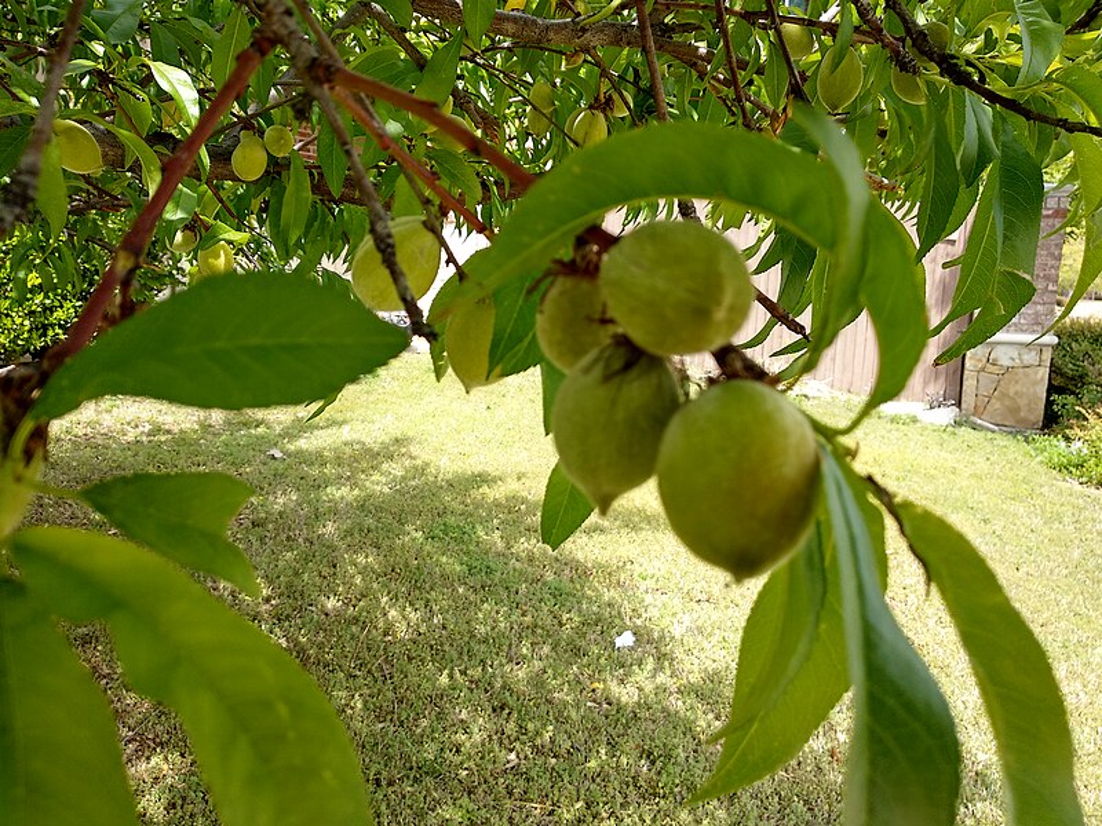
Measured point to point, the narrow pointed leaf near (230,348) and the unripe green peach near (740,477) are 12.5 centimeters apart.
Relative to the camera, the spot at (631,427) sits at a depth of 29.5 centimeters.
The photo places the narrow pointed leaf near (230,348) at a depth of 28.3 centimeters.
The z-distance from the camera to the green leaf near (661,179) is 27.6 centimeters.
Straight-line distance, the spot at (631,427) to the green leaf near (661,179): 6.2 centimeters.
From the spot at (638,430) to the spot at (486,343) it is 9.5 centimeters.
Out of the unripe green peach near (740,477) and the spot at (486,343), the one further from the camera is the spot at (486,343).
